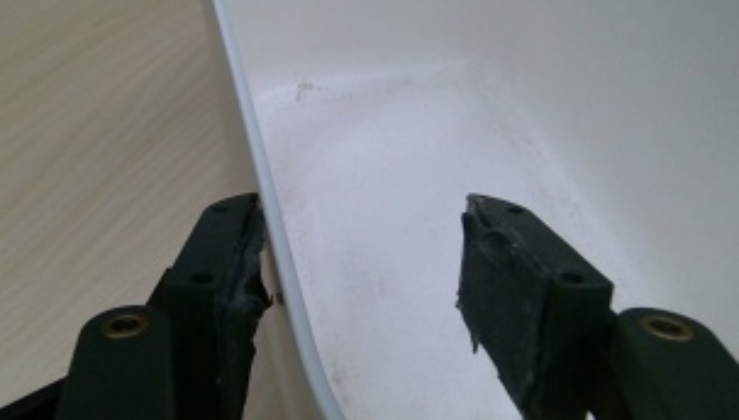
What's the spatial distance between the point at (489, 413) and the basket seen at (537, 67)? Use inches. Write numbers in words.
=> seven inches
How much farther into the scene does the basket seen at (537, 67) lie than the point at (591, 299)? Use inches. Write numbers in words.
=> eight inches
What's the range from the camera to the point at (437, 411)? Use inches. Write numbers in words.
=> eight inches
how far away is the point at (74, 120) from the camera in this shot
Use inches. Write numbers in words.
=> eleven inches
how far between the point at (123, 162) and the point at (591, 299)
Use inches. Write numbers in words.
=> ten inches
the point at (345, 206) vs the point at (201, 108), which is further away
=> the point at (201, 108)
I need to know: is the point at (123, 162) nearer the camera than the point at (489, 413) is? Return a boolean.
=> false
